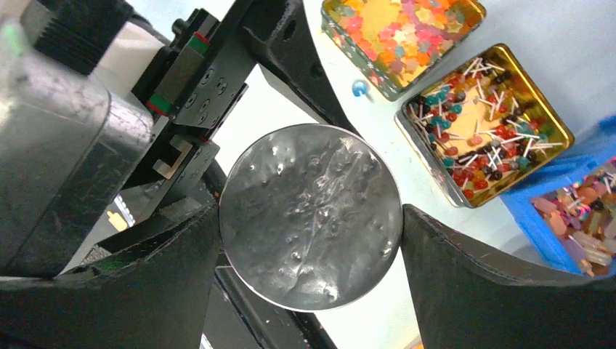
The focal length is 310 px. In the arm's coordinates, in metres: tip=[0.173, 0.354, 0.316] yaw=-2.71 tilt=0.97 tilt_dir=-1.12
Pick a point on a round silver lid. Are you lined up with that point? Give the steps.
Round silver lid: pixel (311, 207)
Where the gripper would land if it went straight down: (309, 212)
Error right in the image ≈ 0.001 m
Error up in the image ≈ 0.003 m
Image right, in the arm's axes = (cos(yaw), sin(yaw)) = (cos(-2.71), sin(-2.71)) = (-0.908, -0.418)
Image up, in the arm's axes = (-sin(yaw), cos(yaw)) = (0.418, -0.908)
Move = error right · image right + error up · image up = 0.001 · (-0.908, -0.418) + 0.003 · (0.418, -0.908) = (0.000, -0.003) m
Goal = tip + move = (0.173, 0.354) + (0.000, -0.003) = (0.173, 0.351) m
Length of the move = √(0.000² + (-0.003)²) = 0.003 m
Lined up (within 0.02 m)? 0.003 < 0.02, so yes
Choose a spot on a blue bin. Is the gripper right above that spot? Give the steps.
Blue bin: pixel (591, 152)
Where the gripper would land if it went straight down: (309, 212)
Error right in the image ≈ 0.331 m
Error up in the image ≈ 0.060 m
Image right, in the arm's axes = (cos(yaw), sin(yaw)) = (cos(-2.71), sin(-2.71)) = (-0.908, -0.418)
Image up, in the arm's axes = (-sin(yaw), cos(yaw)) = (0.418, -0.908)
Move = error right · image right + error up · image up = 0.331 · (-0.908, -0.418) + 0.060 · (0.418, -0.908) = (-0.275, -0.193) m
Goal = tip + move = (0.173, 0.354) + (-0.275, -0.193) = (-0.102, 0.161) m
Length of the move = √((-0.275)² + (-0.193)²) = 0.336 m
Lined up (within 0.02 m)? 0.336 ≥ 0.02, so no
